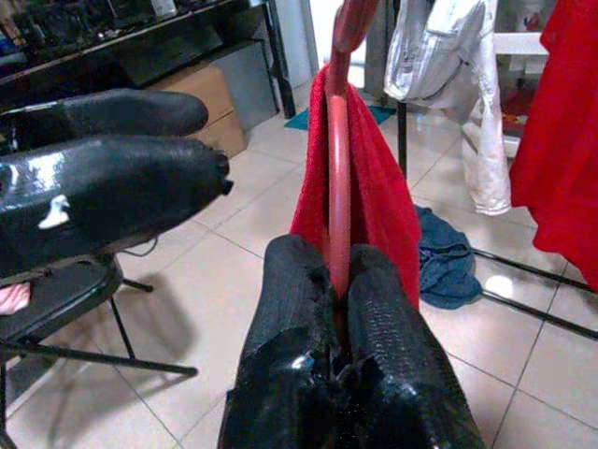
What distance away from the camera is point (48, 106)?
12.5cm

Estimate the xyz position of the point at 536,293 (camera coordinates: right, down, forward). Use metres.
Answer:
(0.652, 0.204, 1.003)

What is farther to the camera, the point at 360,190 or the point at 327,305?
the point at 360,190

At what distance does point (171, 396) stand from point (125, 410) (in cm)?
13.7

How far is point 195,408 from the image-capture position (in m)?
0.971

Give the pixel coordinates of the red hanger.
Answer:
(337, 186)

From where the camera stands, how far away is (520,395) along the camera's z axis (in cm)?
82.6

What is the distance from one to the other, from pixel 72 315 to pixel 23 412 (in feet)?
1.909

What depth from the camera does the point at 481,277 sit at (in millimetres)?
1079

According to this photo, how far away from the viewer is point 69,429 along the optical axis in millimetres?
1042

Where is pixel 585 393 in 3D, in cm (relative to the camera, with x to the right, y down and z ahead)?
(62.9, 38.0, 80.9)

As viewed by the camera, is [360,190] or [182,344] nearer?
[360,190]

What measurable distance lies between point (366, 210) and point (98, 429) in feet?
3.928

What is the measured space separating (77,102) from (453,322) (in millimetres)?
1032

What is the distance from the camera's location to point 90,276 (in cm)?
86.0

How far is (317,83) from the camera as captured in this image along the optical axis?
107 millimetres

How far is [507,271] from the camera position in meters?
1.074

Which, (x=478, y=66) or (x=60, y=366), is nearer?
(x=478, y=66)
